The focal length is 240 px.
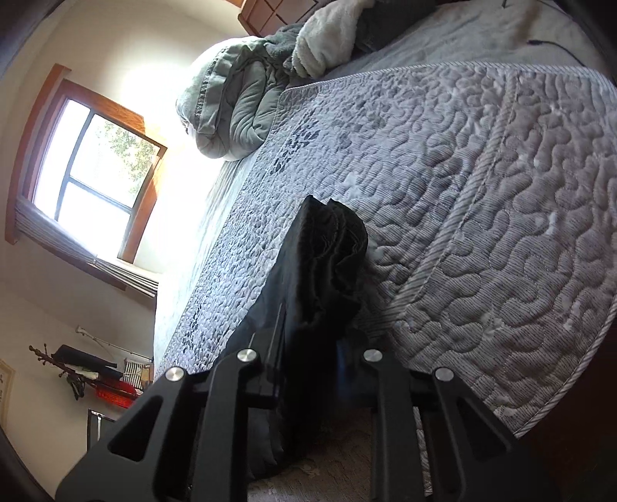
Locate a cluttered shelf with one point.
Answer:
(96, 374)

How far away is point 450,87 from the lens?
7.79 inches

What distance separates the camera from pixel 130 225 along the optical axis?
182.5cm

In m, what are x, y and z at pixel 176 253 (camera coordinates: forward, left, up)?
(1.500, 0.957, -0.006)

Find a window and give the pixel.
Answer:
(88, 162)

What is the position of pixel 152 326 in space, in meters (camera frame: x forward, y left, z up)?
(2.293, 1.891, -0.885)

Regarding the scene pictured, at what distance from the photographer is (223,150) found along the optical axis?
2.901 ft

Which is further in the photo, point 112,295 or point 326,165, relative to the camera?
point 112,295

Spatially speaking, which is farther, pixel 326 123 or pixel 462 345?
pixel 326 123

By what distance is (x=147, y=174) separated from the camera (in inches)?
68.94

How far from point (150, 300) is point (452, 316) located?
2807 mm

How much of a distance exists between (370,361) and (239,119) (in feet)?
3.082

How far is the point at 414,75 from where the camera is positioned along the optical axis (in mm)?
256

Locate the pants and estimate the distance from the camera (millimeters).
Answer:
[327, 247], 128 millimeters

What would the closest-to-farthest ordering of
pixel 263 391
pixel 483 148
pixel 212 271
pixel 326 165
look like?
pixel 263 391, pixel 483 148, pixel 326 165, pixel 212 271

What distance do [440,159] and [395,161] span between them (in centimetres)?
5.6

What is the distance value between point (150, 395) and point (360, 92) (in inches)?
19.17

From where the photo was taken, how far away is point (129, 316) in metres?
2.110

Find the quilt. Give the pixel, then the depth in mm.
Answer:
(482, 193), 155 mm

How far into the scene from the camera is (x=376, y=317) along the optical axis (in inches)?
7.84

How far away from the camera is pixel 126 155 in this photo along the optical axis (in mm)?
1584
